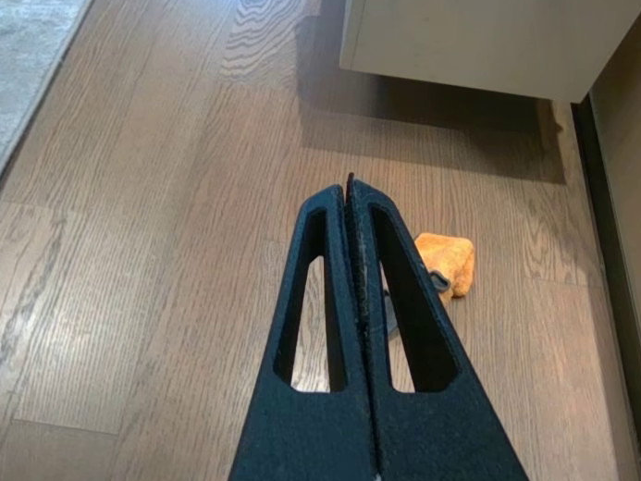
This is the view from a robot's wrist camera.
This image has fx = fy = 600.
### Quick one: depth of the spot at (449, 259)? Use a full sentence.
From the lens, the spot at (449, 259) is about 84 centimeters away.

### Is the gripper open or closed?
Closed

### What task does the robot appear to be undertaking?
Possibly picking up a soft orange item from the floor

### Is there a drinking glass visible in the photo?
No

